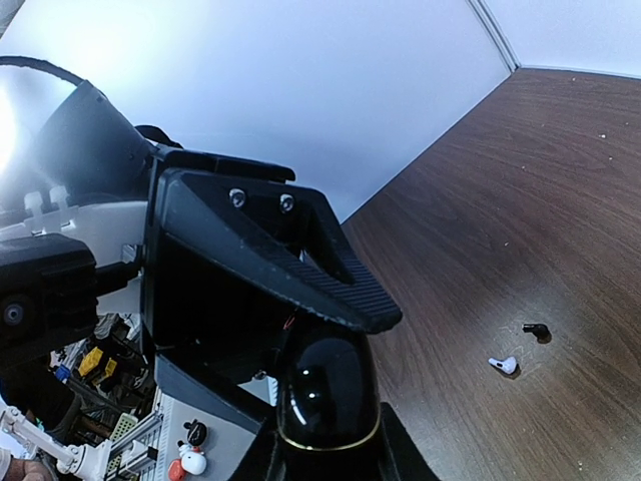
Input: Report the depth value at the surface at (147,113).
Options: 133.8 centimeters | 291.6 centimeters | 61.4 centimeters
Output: 61.4 centimeters
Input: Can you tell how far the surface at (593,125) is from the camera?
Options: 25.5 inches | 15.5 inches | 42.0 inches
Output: 15.5 inches
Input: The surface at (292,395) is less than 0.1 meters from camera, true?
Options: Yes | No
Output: Yes
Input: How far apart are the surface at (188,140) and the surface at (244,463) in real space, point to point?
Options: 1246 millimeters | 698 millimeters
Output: 698 millimeters
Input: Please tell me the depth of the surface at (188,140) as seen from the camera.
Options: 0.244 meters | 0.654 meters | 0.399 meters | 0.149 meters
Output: 0.654 meters
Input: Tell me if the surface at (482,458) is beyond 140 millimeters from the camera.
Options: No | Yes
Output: Yes
